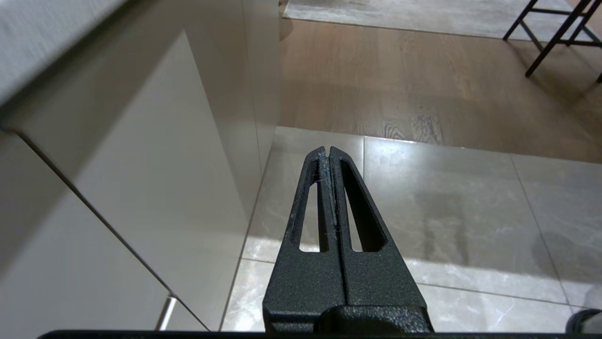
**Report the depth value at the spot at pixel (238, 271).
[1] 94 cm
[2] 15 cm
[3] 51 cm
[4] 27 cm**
1

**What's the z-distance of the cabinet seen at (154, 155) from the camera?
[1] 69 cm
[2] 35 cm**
2

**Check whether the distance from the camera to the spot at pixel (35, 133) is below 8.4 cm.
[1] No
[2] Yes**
1

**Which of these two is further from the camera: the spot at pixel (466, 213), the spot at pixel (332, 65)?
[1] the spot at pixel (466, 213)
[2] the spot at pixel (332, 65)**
2

